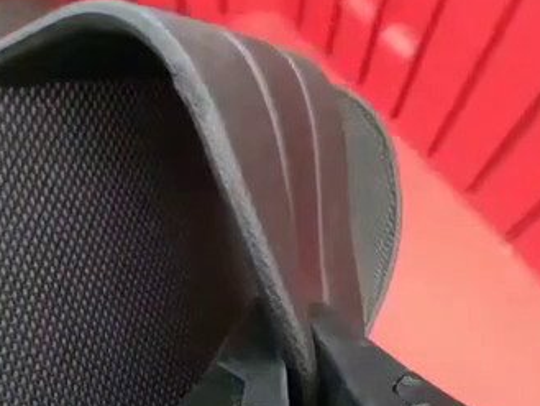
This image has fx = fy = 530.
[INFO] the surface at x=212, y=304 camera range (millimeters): 137
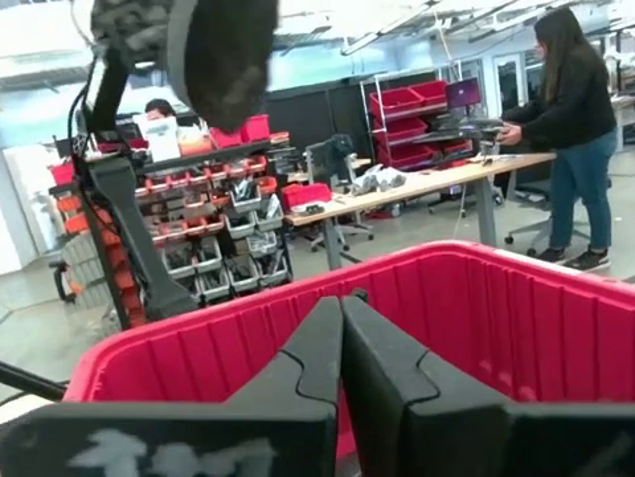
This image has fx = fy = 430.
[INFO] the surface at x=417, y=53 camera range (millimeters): 5317
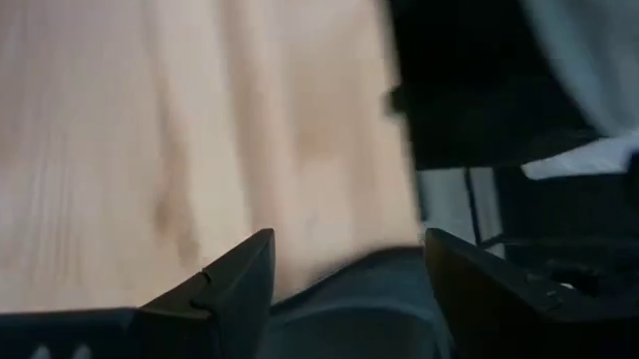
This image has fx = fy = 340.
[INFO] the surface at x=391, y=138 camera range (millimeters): 334
